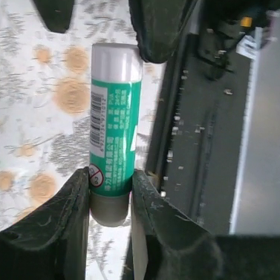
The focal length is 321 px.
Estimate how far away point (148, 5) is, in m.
0.10
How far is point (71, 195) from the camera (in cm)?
10.7
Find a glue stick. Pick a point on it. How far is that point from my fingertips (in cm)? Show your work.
Where the fingertips would meet: at (110, 176), depth ≈ 14.9 cm
Glue stick: at (116, 125), depth ≈ 12.1 cm
Forward = object depth - fingertip depth = 12.1 - 14.9 = -2.8 cm
Right of the fingertips ≈ 0.3 cm
Down from the fingertips ≈ -2.3 cm
Distance = √(forward² + right² + down²) = √((-2.8)² + 0.3² + (-2.3)²) = 3.6 cm
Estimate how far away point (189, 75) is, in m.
0.43
